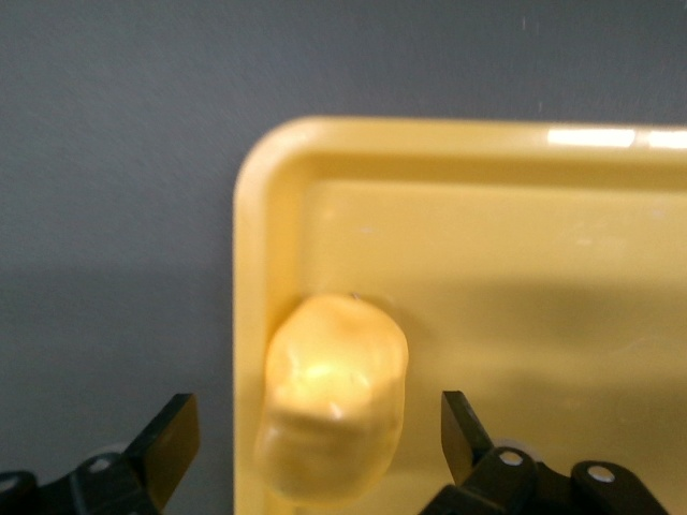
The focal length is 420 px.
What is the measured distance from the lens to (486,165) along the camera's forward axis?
0.193 m

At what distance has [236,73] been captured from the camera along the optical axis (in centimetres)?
20.4

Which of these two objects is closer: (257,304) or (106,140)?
(257,304)

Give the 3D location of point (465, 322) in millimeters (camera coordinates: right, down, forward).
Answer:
(60, 30, 209)

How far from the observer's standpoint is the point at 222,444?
0.747ft

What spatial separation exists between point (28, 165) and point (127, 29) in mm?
87

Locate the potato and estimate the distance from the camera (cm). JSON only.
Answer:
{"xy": [333, 413], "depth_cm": 16.2}

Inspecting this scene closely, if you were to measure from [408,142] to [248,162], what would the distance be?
70mm

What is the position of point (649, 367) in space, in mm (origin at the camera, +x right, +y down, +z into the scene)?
(152, 53, 207)

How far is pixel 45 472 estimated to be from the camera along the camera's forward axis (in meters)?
0.235

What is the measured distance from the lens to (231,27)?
201 mm

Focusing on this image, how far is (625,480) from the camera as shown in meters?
0.094

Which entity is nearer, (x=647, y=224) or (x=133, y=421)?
(x=647, y=224)

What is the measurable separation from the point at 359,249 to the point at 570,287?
0.106m

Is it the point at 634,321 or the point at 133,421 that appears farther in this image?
the point at 133,421

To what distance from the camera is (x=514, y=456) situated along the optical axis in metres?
0.104

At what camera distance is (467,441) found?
0.116 metres

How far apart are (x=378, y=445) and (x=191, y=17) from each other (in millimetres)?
217
